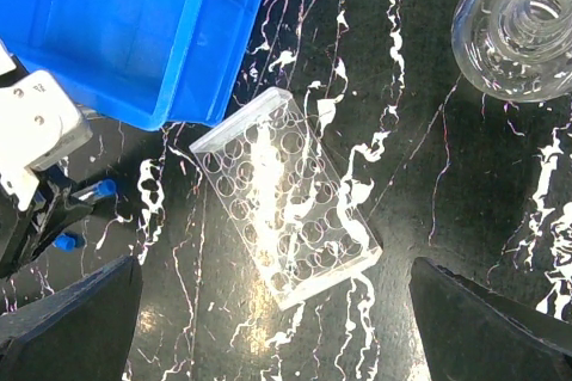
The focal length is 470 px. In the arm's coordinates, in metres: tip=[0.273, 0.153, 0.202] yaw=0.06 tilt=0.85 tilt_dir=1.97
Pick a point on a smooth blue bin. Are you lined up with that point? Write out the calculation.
Smooth blue bin: pixel (135, 5)
Where the gripper would land if lowered vertically: (375, 210)
Offset right in the image: about -0.186 m
Offset up in the image: about 0.158 m
Image right, in the arm's axes = (cos(yaw), sin(yaw)) = (cos(0.06), sin(0.06)) = (0.998, 0.060)
Image up, in the arm's axes = (-sin(yaw), cos(yaw)) = (-0.060, 0.998)
Move = offset right * image right + offset up * image up = -0.186 * (0.998, 0.060) + 0.158 * (-0.060, 0.998) = (-0.195, 0.147) m
New position = tip + move = (0.273, 0.153) + (-0.195, 0.147) = (0.078, 0.300) m
Distance to move = sqrt((-0.195)^2 + 0.147^2) = 0.244 m
Lined up (within 0.02 m)? 0.244 >= 0.02, so no
